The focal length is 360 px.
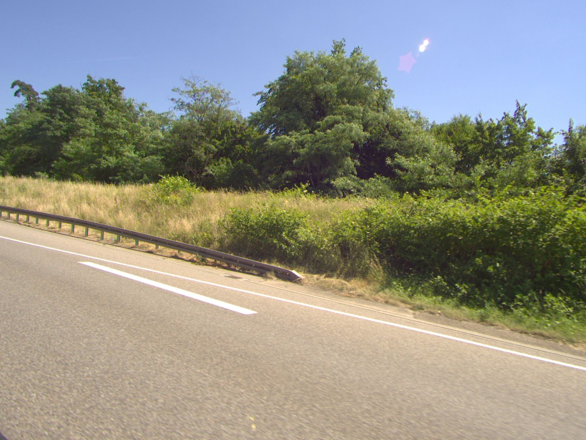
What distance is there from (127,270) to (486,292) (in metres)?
9.07

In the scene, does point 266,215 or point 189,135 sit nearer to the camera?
point 266,215

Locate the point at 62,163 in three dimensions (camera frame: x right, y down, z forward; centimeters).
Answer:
(-2825, -667, 4612)

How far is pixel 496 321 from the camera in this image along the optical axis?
7697 millimetres

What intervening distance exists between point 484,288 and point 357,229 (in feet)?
13.0

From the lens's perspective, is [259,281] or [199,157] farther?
[199,157]

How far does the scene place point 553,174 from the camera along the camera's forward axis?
1924cm

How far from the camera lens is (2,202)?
28.1 metres

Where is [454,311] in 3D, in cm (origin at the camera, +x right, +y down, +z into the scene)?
(379, 206, 823)

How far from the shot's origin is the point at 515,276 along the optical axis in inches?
347

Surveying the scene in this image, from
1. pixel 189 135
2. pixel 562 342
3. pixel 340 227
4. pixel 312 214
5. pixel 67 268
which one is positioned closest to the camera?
pixel 562 342

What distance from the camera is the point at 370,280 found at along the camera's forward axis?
411 inches

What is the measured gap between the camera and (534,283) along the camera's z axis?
364 inches

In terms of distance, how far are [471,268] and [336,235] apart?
485 cm

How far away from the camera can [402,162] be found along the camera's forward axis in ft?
82.5

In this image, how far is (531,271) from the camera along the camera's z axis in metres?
9.85

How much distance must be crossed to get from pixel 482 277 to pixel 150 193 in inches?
746

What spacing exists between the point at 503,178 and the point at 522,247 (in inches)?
451

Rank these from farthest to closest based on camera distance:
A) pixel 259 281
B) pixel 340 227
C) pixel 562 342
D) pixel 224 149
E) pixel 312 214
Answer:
pixel 224 149 → pixel 312 214 → pixel 340 227 → pixel 259 281 → pixel 562 342

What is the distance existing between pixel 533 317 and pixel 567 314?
35.7 inches

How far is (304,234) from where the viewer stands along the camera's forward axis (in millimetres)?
13346

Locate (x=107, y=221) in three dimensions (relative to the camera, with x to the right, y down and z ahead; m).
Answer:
(-9.96, 0.08, 20.00)

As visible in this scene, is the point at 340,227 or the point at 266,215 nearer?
the point at 340,227
